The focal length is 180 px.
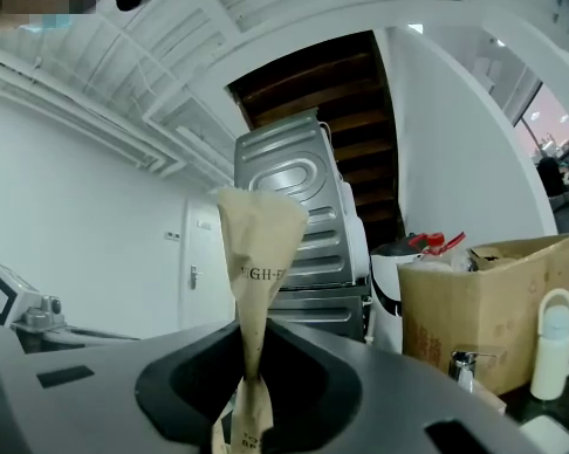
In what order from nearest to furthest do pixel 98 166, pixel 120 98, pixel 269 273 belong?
pixel 269 273
pixel 120 98
pixel 98 166

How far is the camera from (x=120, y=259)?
1251 mm

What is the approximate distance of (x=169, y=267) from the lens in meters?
1.78

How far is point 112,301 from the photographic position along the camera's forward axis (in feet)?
3.59

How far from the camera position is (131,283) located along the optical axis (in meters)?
1.31

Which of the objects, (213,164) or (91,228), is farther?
(213,164)

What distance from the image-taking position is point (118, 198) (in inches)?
51.82

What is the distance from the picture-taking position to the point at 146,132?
1254mm

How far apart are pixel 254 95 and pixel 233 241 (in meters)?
1.67

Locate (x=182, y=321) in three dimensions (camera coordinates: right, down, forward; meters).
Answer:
(-1.212, 1.159, 1.761)

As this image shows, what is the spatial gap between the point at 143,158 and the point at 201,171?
0.84 meters

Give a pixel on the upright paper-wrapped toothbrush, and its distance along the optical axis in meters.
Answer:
(256, 249), 0.079 meters

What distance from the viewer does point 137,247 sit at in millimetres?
1452

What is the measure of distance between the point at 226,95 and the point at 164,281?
2010 millimetres

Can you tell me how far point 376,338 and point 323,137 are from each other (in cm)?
123.7

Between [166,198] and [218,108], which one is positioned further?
[166,198]

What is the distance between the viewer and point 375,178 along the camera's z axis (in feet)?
5.66

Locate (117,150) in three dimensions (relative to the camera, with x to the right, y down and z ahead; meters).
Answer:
(-1.644, -0.799, 1.225)
